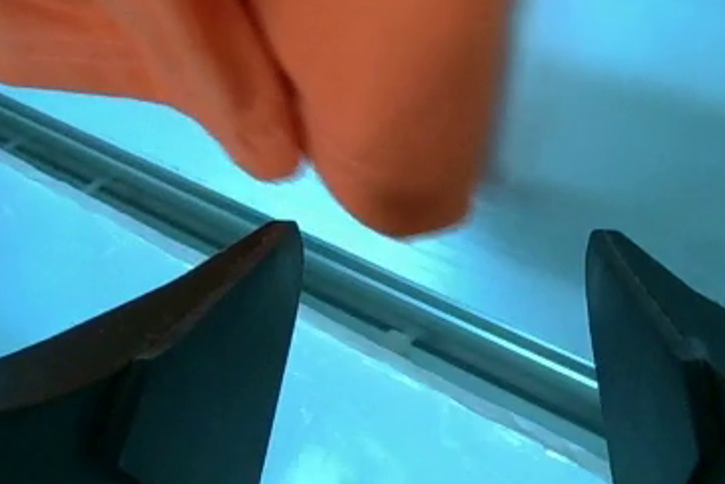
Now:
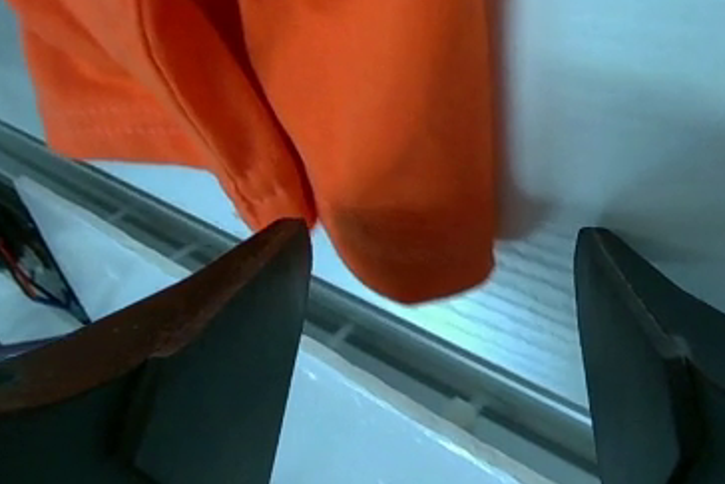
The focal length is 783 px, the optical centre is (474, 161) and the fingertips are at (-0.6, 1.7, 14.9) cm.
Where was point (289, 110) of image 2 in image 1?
[295, 56]
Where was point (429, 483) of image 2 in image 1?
[366, 407]
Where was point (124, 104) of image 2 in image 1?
[77, 33]
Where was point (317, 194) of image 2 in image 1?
[317, 138]
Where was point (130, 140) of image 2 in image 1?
[78, 69]
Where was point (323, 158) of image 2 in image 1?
[332, 103]
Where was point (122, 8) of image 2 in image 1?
out of view
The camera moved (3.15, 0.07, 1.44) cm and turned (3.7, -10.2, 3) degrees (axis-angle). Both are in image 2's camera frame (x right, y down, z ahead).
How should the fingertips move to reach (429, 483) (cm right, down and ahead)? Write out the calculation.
Match in image 1: (366, 407)
Lens distortion: small
With the camera's turn undone = (366, 407) rotated by (-3.7, 10.2, -3) degrees = (520, 464)
Shift in x = 520 - 429 = 91 px
Pixels from centre = 520 - 474 = 46 px
Depth = (focal length * move right - pixels from centre * move ahead) / shift = (783 * 3.15 - 46 * 1.44) / 91 = (2466.45 - 66.24) / 91 = 2400.21 / 91 = 26.4 cm
Right of the camera = (x - centre x) * depth / focal length = (429 - 474) * 26.4 / 783 = -1.5 cm
Down from the camera = (y - centre y) * depth / focal length = (483 - 161) * 26.4 / 783 = 10.9 cm
From the fingertips = (right, down, depth) - fingertips = (-1.5, 10.9, 26.4) - (-0.6, 1.7, 14.9) = (-0.9, 9.2, 11.5) cm
Between the fingers? no
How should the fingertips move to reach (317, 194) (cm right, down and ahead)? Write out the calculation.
Match in image 1: (317, 138)
Lens distortion: small
With the camera's turn undone = (317, 138) rotated by (-3.7, 10.2, -3) degrees = (459, 193)
Shift in x = 459 - 317 = 142 px
Pixels from centre = 459 - 474 = -15 px
Depth = (focal length * move right - pixels from centre * move ahead) / shift = (783 * 3.15 - (-15) * 1.44) / 142 = (2466.45 - (-21.6)) / 142 = 2488.05 / 142 = 17.5 cm
Right of the camera = (x - centre x) * depth / focal length = (317 - 474) * 17.5 / 783 = -3.5 cm
Down from the camera = (y - centre y) * depth / focal length = (194 - 161) * 17.5 / 783 = 0.7 cm
From the fingertips = (right, down, depth) - fingertips = (-3.5, 0.7, 17.5) - (-0.6, 1.7, 14.9) = (-2.9, -1.0, 2.6) cm
Between the fingers? no
